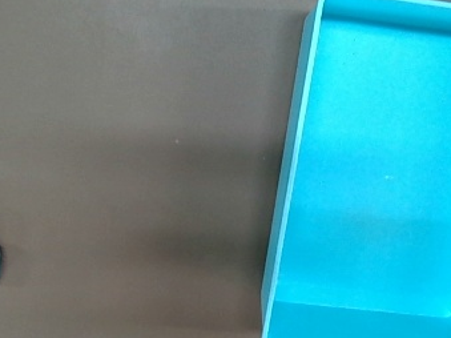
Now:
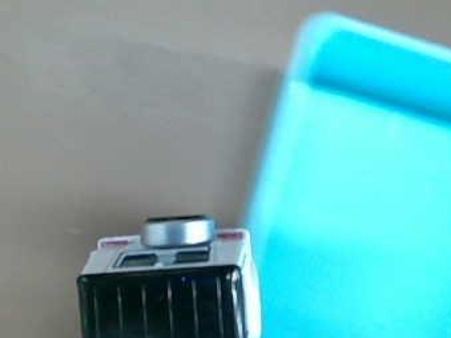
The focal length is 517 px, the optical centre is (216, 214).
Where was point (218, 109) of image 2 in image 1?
[264, 46]
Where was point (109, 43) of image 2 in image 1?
[186, 10]
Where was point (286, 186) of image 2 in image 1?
[316, 93]
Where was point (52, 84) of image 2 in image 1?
[151, 44]
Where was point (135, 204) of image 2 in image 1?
[215, 118]
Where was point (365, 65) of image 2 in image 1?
[360, 7]
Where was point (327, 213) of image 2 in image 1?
[347, 108]
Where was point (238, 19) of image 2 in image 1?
out of view
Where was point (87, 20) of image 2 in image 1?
out of view
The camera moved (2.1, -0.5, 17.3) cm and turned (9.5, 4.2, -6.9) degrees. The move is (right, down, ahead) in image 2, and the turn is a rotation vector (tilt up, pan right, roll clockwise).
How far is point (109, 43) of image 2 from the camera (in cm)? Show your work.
Match in image 1: (186, 10)
Lens distortion: small
Corrected for the turn = (186, 10) rotated by (-9.5, -4.2, 6.9) degrees = (169, 99)
Parallax in x = 169 − 109 = 60 px
Pixels from centre = 169 − 216 = -47 px
Depth = (focal length × move right − pixels from centre × move ahead) ÷ parallax = (517 × 2.1 − (-47) × 17.3) ÷ 60 = (1085.7 − (-813.1)) ÷ 60 = 1898.8 ÷ 60 = 31.6 cm
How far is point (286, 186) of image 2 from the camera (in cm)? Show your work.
Match in image 1: (316, 93)
Lens distortion: small
Corrected for the turn = (316, 93) rotated by (-9.5, -4.2, 6.9) degrees = (284, 192)
Parallax in y = 192 − 186 = 6 px, too small to triangulate
Depth ≈ 34.2 cm
